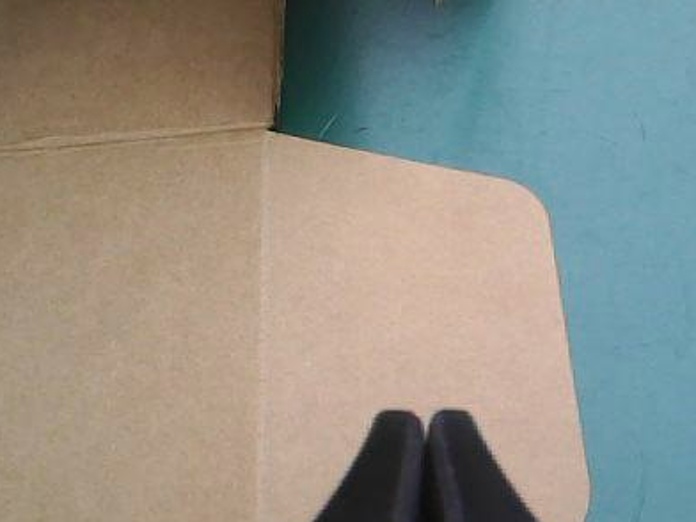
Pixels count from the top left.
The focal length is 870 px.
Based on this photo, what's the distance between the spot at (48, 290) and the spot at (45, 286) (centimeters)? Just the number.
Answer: 0.2
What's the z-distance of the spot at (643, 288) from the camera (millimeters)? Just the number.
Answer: 279
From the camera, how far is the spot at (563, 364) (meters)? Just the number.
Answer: 0.271
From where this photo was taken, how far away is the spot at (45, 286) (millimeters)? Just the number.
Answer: 300
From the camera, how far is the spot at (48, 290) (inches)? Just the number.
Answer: 11.8
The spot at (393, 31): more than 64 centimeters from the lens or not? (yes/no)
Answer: no
